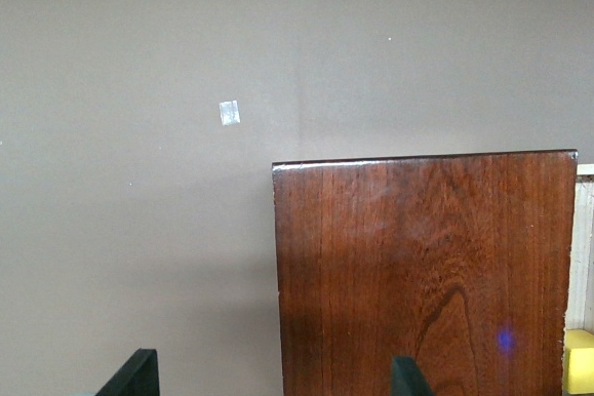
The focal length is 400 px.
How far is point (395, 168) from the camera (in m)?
0.331
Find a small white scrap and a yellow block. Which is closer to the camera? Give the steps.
Small white scrap: pixel (229, 112), depth ≈ 52.3 cm
Yellow block: pixel (583, 361), depth ≈ 39.8 cm
Comparison: 39.8 < 52.3
Closer to the camera: yellow block
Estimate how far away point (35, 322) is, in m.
0.570
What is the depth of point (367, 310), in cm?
34.9
